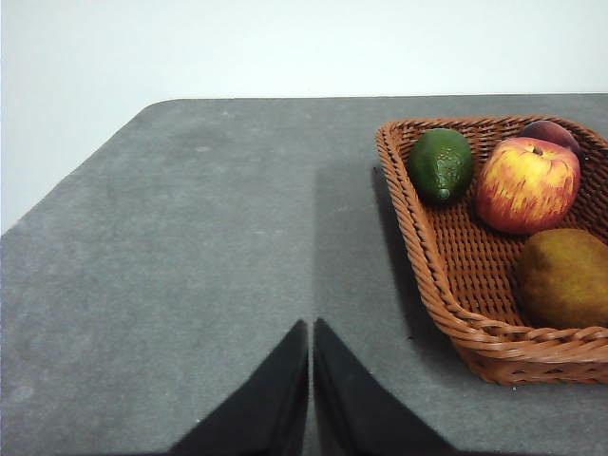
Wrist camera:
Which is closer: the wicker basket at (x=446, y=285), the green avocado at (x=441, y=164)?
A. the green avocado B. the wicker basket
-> B
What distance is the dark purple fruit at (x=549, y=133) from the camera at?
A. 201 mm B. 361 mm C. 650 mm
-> B
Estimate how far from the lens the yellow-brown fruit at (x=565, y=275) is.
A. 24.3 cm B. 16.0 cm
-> A
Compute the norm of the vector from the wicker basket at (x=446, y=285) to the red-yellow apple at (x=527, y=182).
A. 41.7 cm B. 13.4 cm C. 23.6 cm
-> B
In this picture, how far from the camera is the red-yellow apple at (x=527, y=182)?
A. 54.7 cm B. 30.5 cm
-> B
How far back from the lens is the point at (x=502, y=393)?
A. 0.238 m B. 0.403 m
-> A
